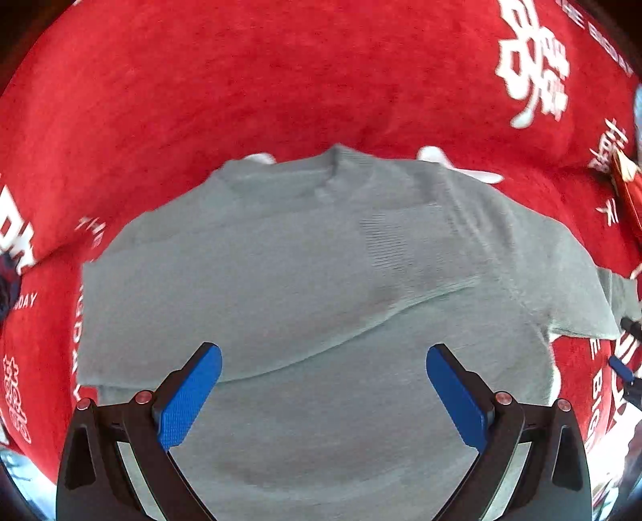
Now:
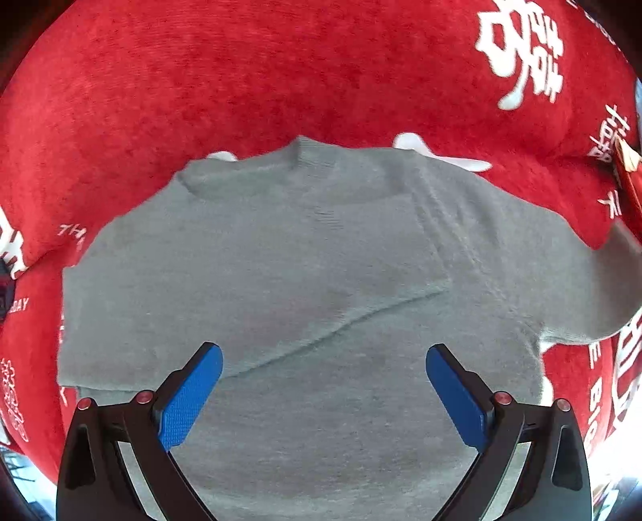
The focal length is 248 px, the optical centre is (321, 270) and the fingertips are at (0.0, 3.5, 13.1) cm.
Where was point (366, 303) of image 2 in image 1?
[398, 298]
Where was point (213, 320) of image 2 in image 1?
[241, 319]
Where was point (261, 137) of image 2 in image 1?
[302, 142]
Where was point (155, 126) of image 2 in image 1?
[198, 124]
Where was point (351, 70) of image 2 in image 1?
[391, 88]
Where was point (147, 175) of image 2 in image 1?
[183, 172]
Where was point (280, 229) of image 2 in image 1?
[316, 231]
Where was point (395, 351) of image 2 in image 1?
[423, 342]
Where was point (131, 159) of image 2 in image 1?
[167, 154]
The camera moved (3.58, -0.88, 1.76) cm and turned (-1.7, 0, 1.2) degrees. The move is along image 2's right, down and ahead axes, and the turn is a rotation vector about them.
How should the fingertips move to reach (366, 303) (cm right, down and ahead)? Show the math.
In image 1: (398, 298)
Lens distortion: too large to triangulate
Depth by eye: about 16.7 cm
Right of the camera = (x - centre x) * depth / focal length = (366 - 321) * 16.7 / 248 = 3.0 cm
Down from the camera = (y - centre y) * depth / focal length = (303 - 270) * 16.7 / 248 = 2.2 cm
Offset = (right, down, depth) - fingertips = (3.0, 2.2, 16.7) - (0.0, 3.5, 13.1) = (3.0, -1.3, 3.6) cm
Between the fingers? no
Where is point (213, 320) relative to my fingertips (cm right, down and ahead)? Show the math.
In image 1: (241, 319)
Lens distortion: too large to triangulate
Depth by eye: about 16.7 cm
Right of the camera: about -7.9 cm
Down from the camera: about 3.7 cm
Offset = (right, down, depth) - fingertips = (-7.9, 3.7, 16.7) - (0.0, 3.5, 13.1) = (-7.9, 0.2, 3.6) cm
Between the fingers? no
